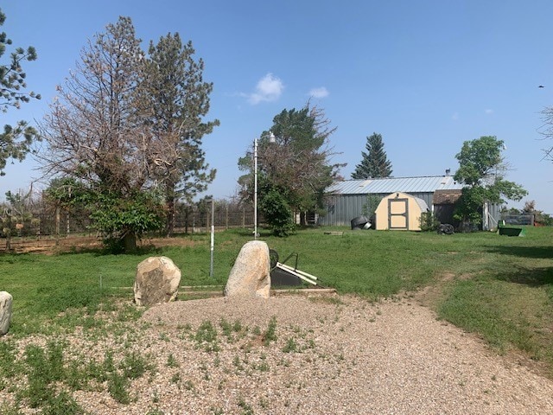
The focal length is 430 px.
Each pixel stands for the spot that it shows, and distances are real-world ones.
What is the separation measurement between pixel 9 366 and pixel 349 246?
15374mm

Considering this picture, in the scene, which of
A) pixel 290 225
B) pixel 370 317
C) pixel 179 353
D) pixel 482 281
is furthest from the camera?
pixel 290 225

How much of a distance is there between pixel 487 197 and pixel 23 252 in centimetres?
2931

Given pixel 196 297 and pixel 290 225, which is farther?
pixel 290 225

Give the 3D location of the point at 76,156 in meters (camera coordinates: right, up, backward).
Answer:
(-7.30, 1.85, -15.73)

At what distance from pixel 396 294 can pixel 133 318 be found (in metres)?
5.68

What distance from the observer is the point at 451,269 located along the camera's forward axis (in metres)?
13.1

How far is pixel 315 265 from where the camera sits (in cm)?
1298

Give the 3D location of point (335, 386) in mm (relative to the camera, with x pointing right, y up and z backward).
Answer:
(611, -1841, -4445)

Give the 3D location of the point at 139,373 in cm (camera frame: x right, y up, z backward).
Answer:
(-137, -167, -432)

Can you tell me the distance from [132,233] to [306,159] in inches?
739

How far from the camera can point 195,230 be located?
28.3 metres

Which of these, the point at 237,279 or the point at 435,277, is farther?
the point at 435,277

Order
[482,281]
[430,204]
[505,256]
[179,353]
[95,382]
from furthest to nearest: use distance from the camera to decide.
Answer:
[430,204]
[505,256]
[482,281]
[179,353]
[95,382]

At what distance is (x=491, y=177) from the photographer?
32.4 metres

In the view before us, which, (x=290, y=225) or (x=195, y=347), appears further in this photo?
(x=290, y=225)

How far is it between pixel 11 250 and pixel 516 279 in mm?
17359

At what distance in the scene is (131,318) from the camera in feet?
21.2

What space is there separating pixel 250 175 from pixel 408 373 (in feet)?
86.4

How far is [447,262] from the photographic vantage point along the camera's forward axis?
14562 mm

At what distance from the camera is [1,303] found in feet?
17.6

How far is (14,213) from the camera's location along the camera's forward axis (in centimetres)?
1580

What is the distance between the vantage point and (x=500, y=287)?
1013 cm
